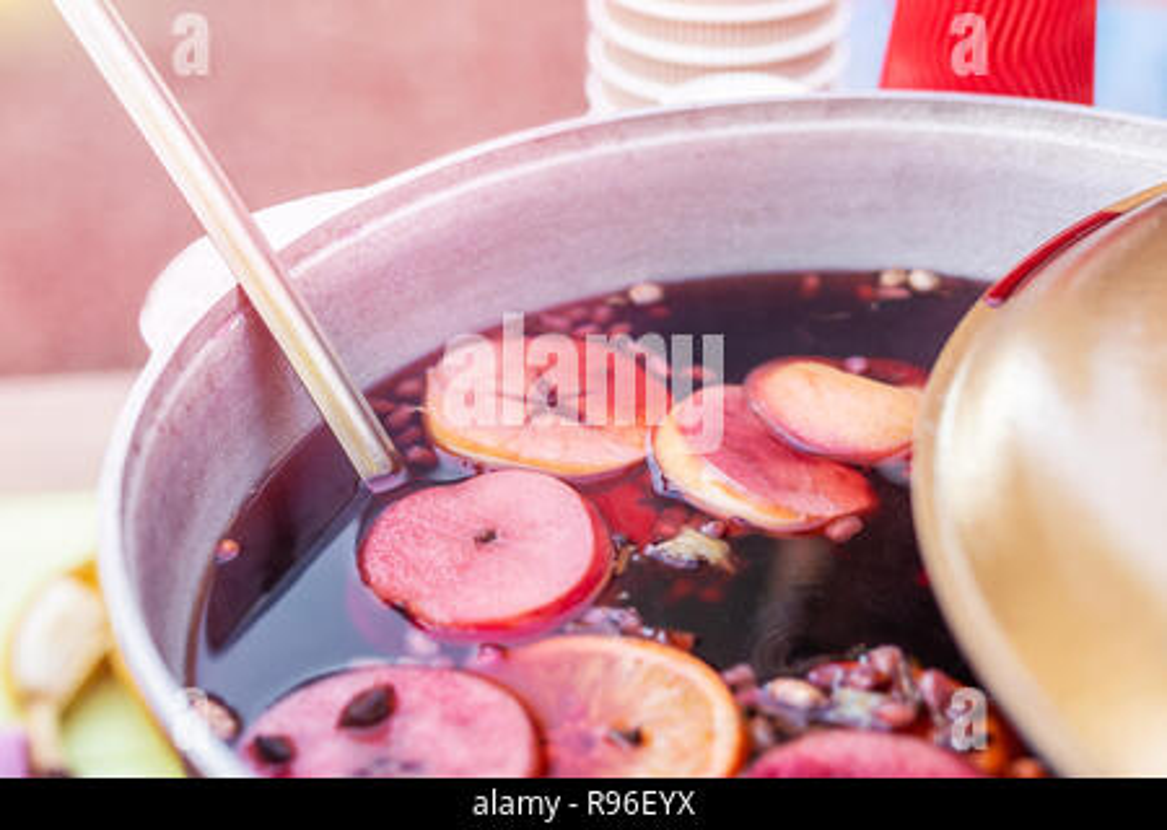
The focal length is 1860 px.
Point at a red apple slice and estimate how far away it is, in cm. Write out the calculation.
Pixel: (395, 730)
Opposite edges: (245, 735), (532, 727)
Apparent size = √((532 - 245)² + (735 - 727)²) = 287 px
True size ≈ 6.9 cm
Depth = focal length · true size / apparent size = 1860 · 6.9 / 287 = 44.7 cm
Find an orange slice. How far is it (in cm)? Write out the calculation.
Pixel: (626, 709)
Opposite edges: (486, 670), (745, 743)
Apparent size = √((745 - 486)² + (743 - 670)²) = 269 px
True size ≈ 6.5 cm
Depth = focal length · true size / apparent size = 1860 · 6.5 / 269 = 44.9 cm
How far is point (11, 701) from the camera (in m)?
0.436
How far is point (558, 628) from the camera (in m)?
0.473
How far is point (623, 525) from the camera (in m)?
0.504
